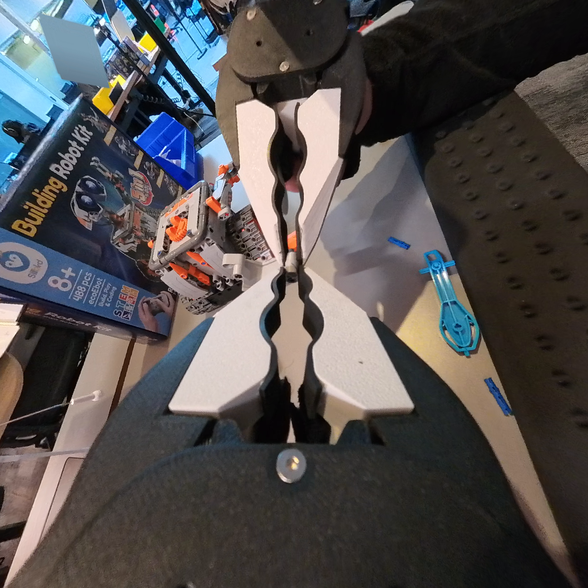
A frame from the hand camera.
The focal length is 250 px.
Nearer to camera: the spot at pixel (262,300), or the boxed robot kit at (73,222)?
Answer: The spot at pixel (262,300)
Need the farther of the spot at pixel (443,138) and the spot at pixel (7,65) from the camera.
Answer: The spot at pixel (7,65)
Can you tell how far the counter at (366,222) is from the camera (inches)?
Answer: 11.4 in
